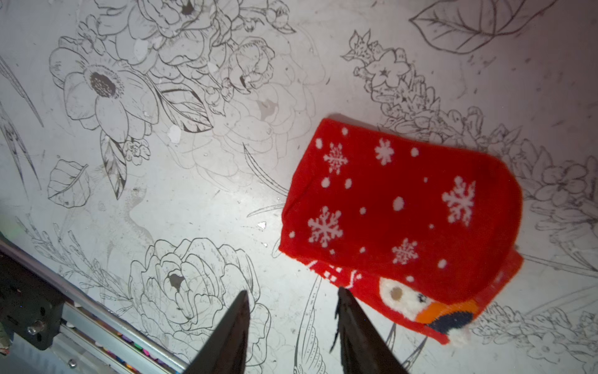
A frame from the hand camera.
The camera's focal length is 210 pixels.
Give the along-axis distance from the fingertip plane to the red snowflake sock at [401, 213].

1.4 inches

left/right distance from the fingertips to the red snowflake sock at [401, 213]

Right: 2.4 inches

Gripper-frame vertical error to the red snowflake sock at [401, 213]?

Up: 0.8 inches

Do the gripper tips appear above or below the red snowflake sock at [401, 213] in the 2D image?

Below

